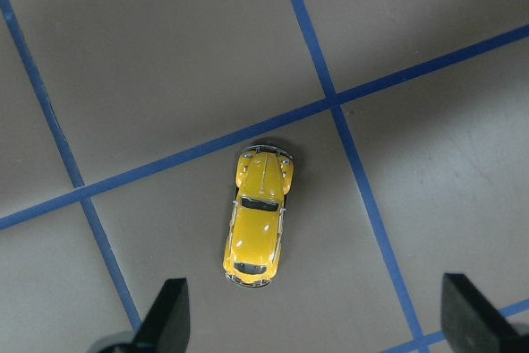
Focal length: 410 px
Is the tool tip left of the yellow beetle car at [264, 173]? (yes/no)
=> No.
Is the yellow beetle car at [264, 173] still farther away than 40cm along the line the tool tip is pointing? (yes/no)
=> No.
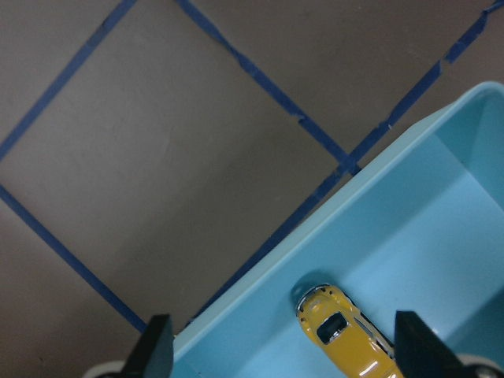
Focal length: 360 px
Is the tool tip left of the yellow beetle car at [329, 318]? (yes/no)
=> Yes.
Is the yellow beetle car at [329, 318] still farther away than 5cm along the line the tool tip is pointing? (yes/no)
=> Yes.
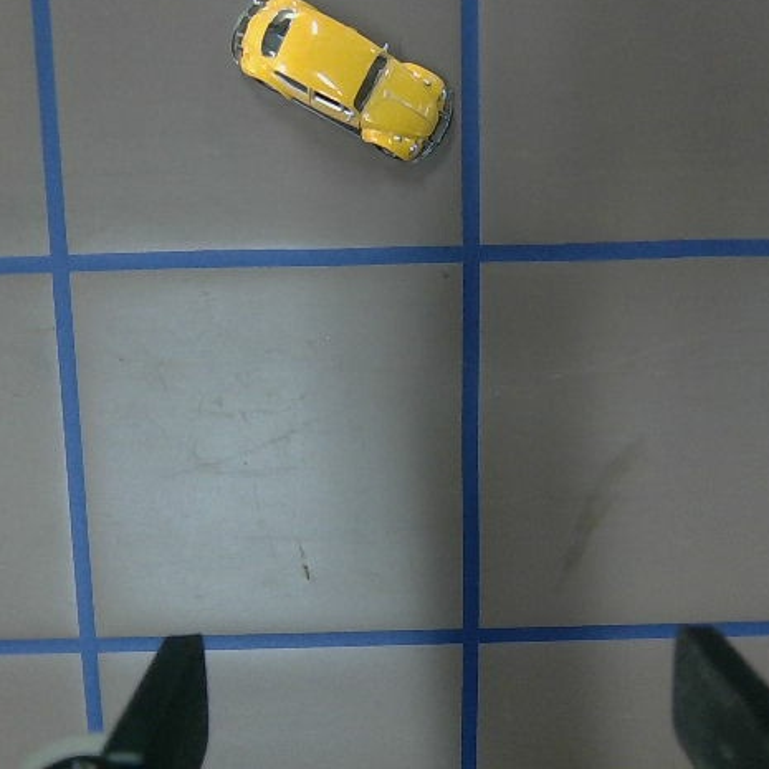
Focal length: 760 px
Is the tool tip left of the yellow beetle car at [288, 45]? (yes/no)
=> No.
Is the yellow beetle car at [288, 45] still farther away than 10cm along the line the tool tip is pointing? (yes/no)
=> Yes.
